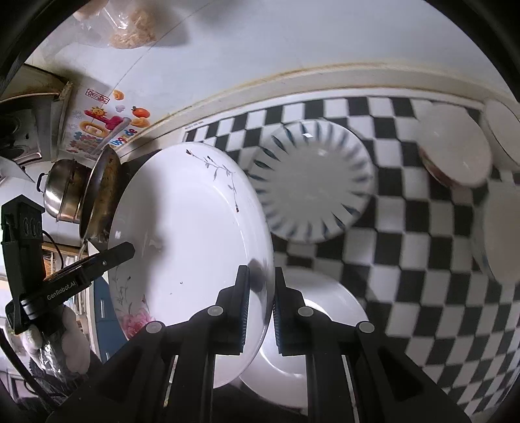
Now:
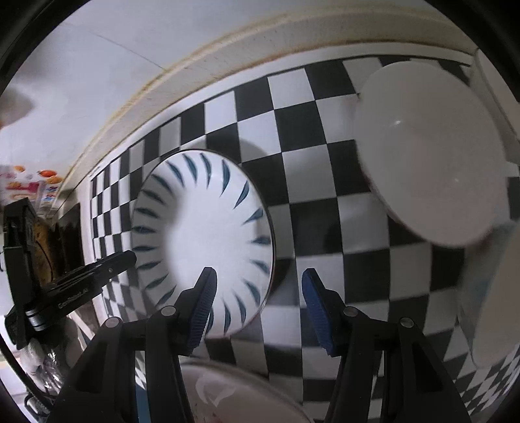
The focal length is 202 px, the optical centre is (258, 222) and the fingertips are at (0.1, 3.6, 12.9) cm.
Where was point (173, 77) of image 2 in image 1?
[308, 76]
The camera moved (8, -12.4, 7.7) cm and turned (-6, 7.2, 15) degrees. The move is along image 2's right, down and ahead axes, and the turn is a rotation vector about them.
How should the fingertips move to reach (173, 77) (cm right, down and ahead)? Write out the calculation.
In image 1: (308, 76)
Lens distortion: too large to triangulate
Depth by eye ≈ 17.2 cm
Right of the camera ≈ -9.8 cm
Down from the camera ≈ -16.8 cm
Offset = (right, down, depth) - fingertips = (-9.8, -16.8, 17.2) - (0.1, 3.6, 12.9) = (-9.9, -20.4, 4.3) cm
Would closing now pinch that exact spot? no
